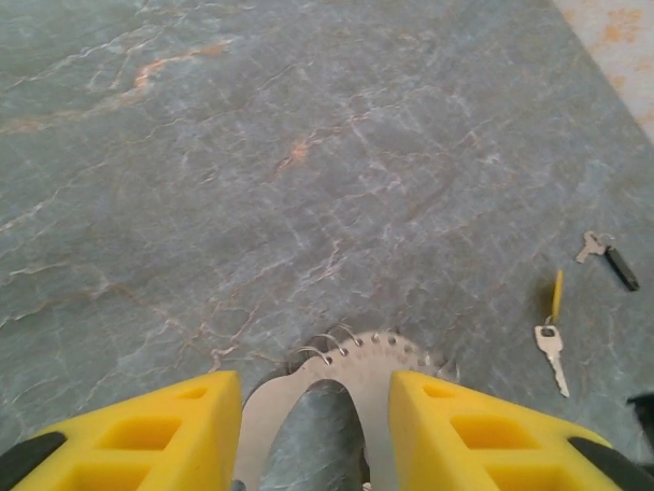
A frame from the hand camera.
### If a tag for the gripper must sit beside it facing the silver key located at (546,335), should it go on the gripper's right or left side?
right

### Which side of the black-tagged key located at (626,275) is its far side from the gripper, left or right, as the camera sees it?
right

